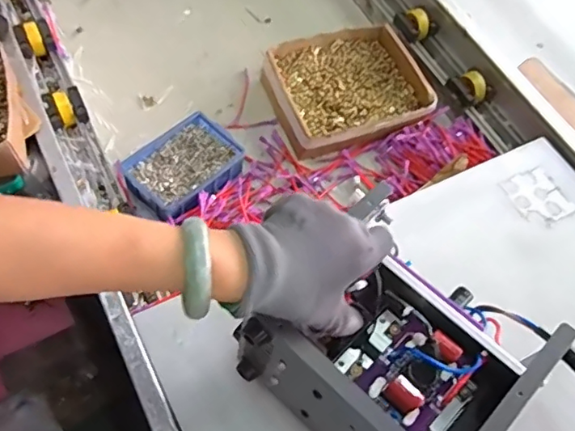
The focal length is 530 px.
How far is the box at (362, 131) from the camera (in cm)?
81.2
